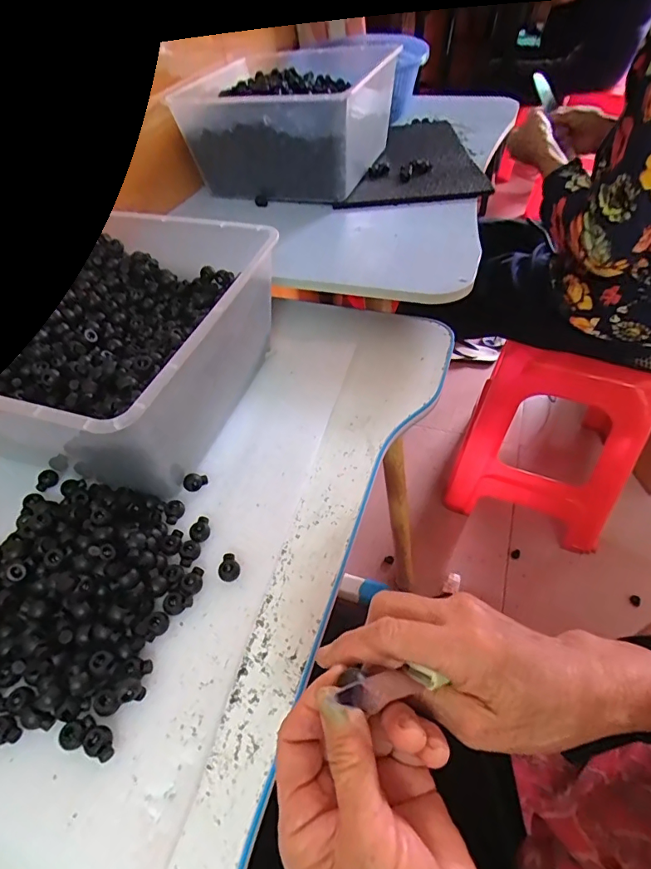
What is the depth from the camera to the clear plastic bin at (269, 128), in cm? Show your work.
Opposite edges: (165, 101), (396, 64)
Real size across the line of sight ≈ 38.3 cm
Apparent size = √((396 − 165)² + (101 − 64)²) = 234 px
Focal length ≈ 460 px
Distance = focal length × real size ÷ apparent size = 460 × 38.3 ÷ 234 = 75.3 cm
